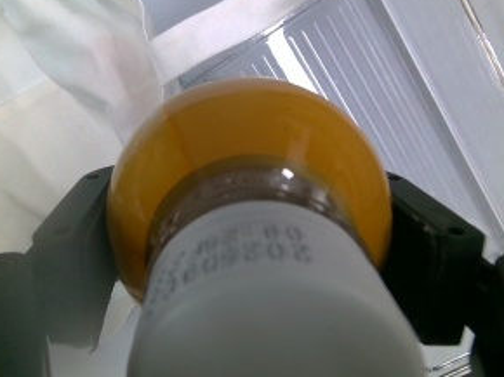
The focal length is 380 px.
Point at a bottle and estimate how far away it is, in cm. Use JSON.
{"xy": [249, 212], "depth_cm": 6.4}
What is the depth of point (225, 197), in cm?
7.0
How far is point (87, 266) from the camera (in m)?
0.077
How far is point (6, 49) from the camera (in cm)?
29.0
